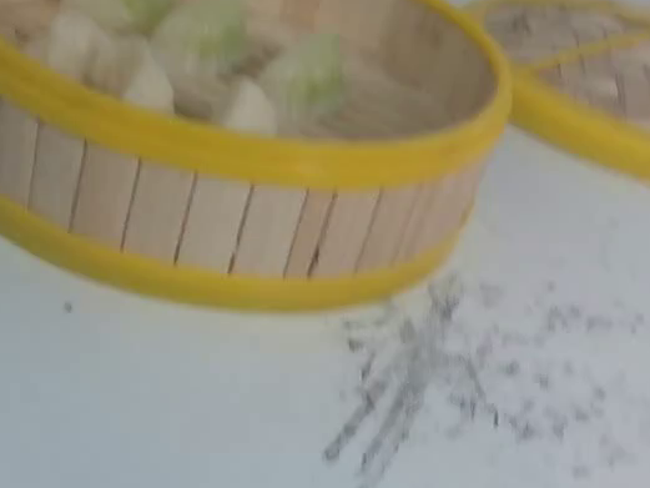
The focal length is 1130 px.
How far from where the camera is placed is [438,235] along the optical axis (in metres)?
0.43

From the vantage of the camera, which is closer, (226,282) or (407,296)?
(226,282)

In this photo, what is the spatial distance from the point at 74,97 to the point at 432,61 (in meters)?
0.19

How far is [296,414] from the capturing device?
355mm

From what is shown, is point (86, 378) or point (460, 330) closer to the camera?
point (86, 378)

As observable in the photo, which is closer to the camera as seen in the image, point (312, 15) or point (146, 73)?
point (146, 73)

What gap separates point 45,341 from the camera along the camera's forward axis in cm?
35.7

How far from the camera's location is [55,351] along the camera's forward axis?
354 millimetres

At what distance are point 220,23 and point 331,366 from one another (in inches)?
7.06

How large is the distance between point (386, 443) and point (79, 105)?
144 millimetres

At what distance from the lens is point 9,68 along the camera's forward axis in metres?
0.37

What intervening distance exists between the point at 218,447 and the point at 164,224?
0.08 meters

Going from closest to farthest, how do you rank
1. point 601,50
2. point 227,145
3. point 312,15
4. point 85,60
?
point 227,145 → point 85,60 → point 312,15 → point 601,50

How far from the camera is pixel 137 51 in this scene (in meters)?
0.47

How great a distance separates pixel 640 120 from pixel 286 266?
0.25 meters

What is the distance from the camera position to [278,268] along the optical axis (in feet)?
1.27

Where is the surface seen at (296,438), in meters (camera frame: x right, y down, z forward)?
(-0.009, 0.060, 0.345)

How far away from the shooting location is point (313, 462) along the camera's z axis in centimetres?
33.8

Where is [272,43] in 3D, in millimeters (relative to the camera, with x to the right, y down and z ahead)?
(-25, -92, 531)

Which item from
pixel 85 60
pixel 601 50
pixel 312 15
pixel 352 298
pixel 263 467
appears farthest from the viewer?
pixel 601 50

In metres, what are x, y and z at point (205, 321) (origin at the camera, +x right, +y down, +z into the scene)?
(-0.041, 0.026, 0.386)

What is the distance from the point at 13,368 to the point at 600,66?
0.38 m

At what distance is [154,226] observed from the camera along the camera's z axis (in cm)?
37.3
